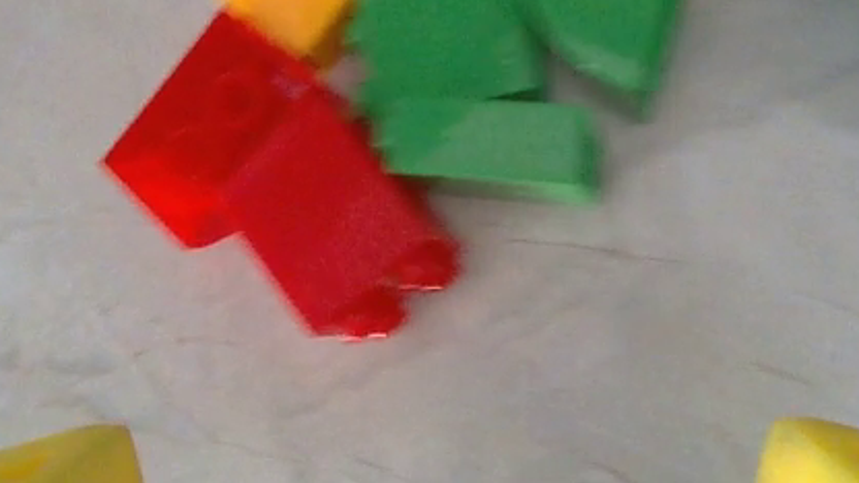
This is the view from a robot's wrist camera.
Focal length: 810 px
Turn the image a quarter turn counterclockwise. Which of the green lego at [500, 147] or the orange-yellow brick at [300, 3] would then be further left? The orange-yellow brick
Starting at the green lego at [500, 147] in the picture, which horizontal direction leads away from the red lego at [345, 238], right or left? Right
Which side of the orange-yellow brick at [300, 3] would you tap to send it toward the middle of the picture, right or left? Left
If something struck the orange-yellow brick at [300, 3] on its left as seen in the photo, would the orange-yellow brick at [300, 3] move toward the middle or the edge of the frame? The middle
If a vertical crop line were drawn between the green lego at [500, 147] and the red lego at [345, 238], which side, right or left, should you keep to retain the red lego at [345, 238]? Left
